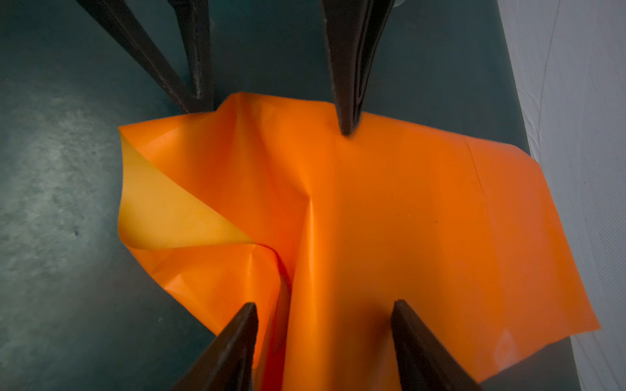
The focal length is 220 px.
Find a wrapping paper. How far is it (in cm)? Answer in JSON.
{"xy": [235, 246], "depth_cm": 14.0}
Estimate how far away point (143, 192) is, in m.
0.130
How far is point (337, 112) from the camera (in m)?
0.104
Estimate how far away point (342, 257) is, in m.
0.096
